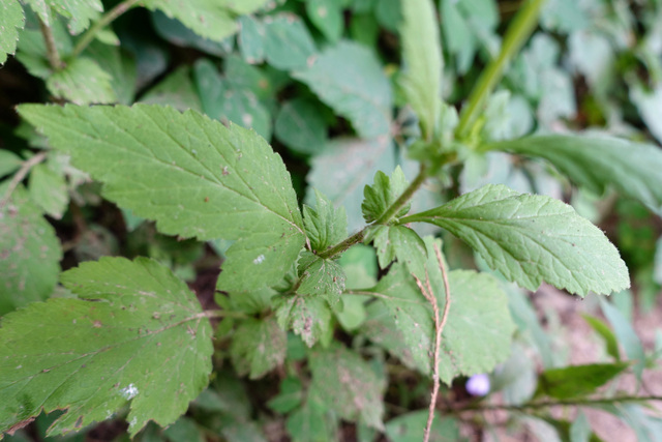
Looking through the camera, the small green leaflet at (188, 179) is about 12.8 centimetres away.
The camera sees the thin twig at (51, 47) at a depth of 17.2 centimetres.
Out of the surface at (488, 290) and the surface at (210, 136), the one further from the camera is the surface at (488, 290).
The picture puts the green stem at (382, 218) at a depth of 14.0 centimetres.
